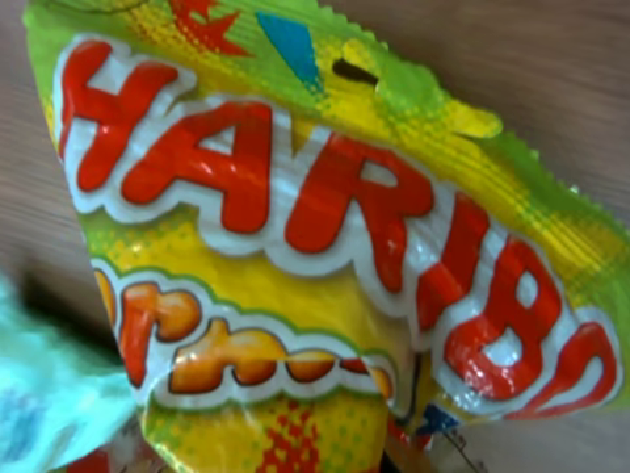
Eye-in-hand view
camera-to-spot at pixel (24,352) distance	0.150 m
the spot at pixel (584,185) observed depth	0.116 m
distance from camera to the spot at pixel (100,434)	0.165 m
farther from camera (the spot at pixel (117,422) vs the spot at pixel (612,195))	the spot at pixel (117,422)
